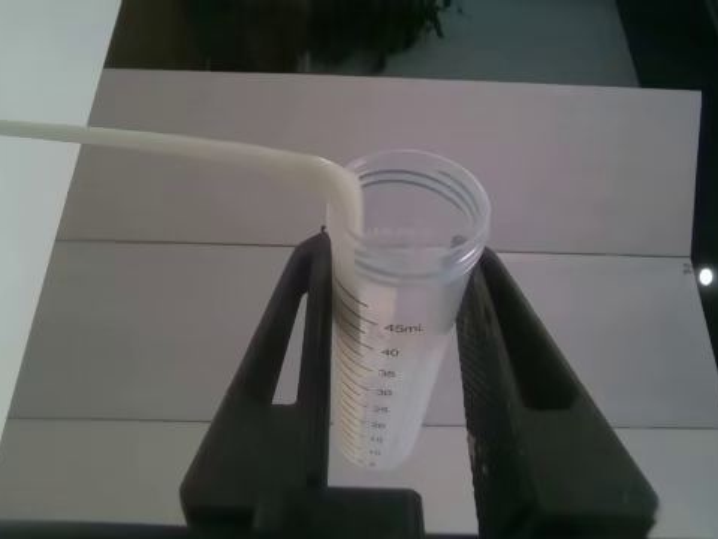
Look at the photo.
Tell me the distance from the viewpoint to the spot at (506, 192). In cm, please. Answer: 118 centimeters.
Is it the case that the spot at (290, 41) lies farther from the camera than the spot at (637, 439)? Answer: Yes.
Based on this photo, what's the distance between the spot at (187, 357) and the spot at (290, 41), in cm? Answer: 263 centimeters.
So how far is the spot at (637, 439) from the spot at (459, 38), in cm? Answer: 322 centimeters.
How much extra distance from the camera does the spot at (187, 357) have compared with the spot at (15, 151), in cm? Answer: 73 centimeters.
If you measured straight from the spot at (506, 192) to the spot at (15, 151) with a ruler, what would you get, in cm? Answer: 106 centimeters.
